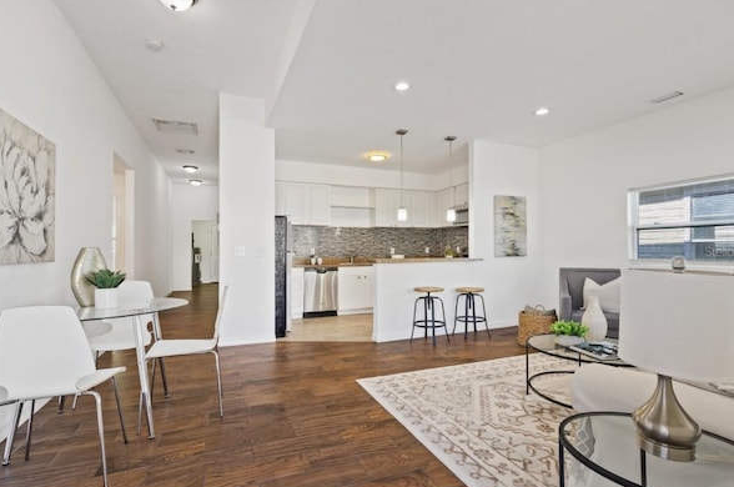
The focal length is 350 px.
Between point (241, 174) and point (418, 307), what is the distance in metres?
2.82

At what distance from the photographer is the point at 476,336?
4.72 m

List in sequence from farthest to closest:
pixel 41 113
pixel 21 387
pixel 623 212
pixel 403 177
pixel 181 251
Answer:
pixel 181 251 > pixel 403 177 > pixel 623 212 > pixel 41 113 > pixel 21 387

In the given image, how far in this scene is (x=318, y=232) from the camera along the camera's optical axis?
7.00 m

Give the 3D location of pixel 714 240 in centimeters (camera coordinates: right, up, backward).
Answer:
(360, 3, -370)

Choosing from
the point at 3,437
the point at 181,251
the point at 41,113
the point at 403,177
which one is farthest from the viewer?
the point at 181,251

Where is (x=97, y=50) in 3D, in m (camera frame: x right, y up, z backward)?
(-2.55, 1.82, -3.38)

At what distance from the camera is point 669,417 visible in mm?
997

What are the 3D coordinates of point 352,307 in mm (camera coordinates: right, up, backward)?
(-261, -1169, -6388)

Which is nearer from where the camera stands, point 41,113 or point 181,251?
point 41,113

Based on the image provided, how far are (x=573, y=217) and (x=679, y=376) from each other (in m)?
4.63

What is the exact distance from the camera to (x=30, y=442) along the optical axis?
1993 millimetres

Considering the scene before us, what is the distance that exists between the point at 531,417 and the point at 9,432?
10.3 ft

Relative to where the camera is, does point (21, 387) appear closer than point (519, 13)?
Yes

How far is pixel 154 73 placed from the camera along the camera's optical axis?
12.4 ft

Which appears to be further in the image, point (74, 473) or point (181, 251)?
point (181, 251)

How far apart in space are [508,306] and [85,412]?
5.00 metres

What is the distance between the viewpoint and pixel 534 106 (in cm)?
397

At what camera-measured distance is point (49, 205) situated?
263 centimetres

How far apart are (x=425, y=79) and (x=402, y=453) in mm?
3007

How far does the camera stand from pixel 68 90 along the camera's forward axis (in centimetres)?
302

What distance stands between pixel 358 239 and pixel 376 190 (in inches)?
41.4

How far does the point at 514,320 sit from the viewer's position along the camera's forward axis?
5.32 metres
